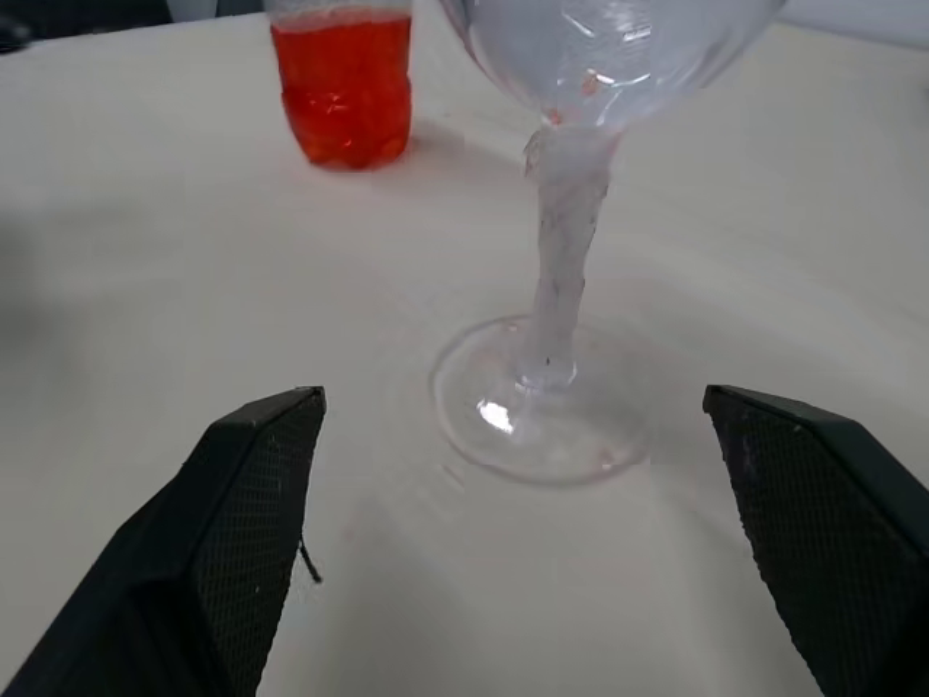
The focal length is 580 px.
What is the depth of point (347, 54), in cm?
27.5
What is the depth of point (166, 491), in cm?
6.5
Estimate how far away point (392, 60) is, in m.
0.29
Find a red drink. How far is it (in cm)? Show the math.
Pixel: (343, 58)
Edges: (283, 88), (410, 88)
Span in the image = 410 − 283 = 127 px
Actual span ≈ 6.5 cm
Depth = focal length × actual span / span in the image = 580 × 6.5 / 127 = 29.7 cm
